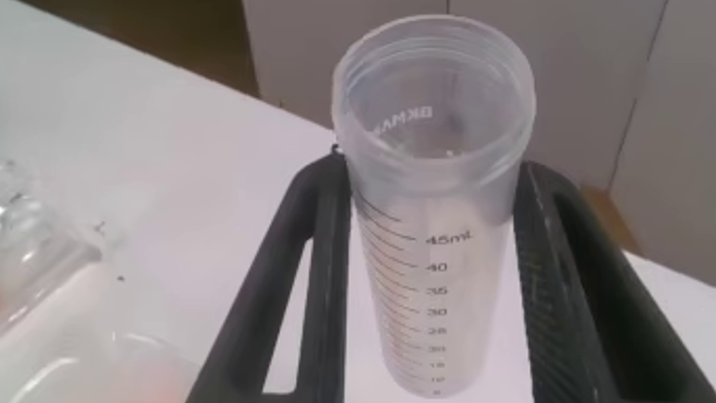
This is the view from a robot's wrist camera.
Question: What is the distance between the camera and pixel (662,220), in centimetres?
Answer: 119.0 centimetres

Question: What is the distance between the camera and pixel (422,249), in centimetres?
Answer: 12.9 centimetres

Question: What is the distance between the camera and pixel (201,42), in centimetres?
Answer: 194.2 centimetres

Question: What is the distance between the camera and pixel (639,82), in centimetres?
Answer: 120.1 centimetres

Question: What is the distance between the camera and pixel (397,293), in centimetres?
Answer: 14.4 centimetres

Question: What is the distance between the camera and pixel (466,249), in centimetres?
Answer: 12.9 centimetres

